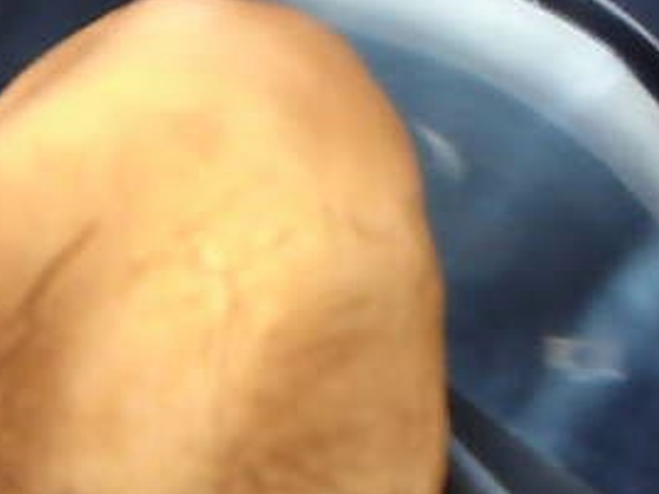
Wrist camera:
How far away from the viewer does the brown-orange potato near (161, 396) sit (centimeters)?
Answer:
8.4 cm
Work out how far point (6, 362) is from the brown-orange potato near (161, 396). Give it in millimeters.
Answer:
13 mm
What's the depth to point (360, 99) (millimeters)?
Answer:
103 mm
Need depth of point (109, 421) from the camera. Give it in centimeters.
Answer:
8.3 cm
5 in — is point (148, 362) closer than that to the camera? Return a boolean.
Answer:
True
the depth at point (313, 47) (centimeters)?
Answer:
10.3 cm
